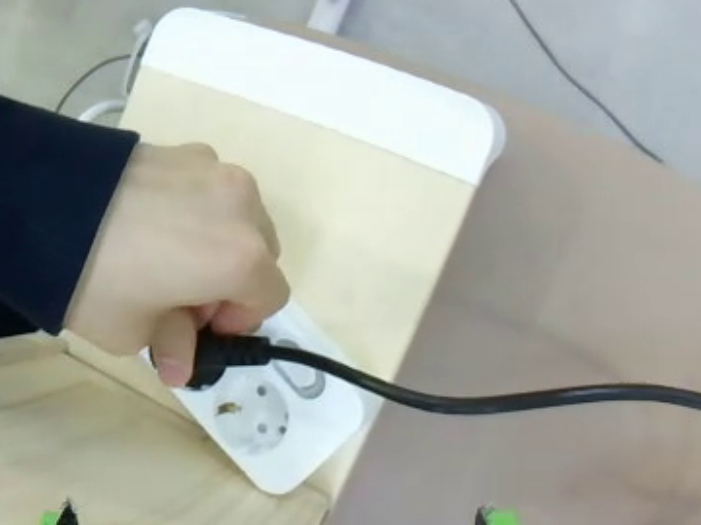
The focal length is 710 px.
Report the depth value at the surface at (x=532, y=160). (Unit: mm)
roughly 395 mm
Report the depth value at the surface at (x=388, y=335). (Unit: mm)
roughly 357 mm
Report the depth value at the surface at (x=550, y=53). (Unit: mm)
roughly 1268 mm
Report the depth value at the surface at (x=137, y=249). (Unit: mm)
roughly 243 mm
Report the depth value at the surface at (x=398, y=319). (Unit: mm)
roughly 356 mm
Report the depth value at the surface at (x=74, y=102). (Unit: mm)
roughly 1552 mm
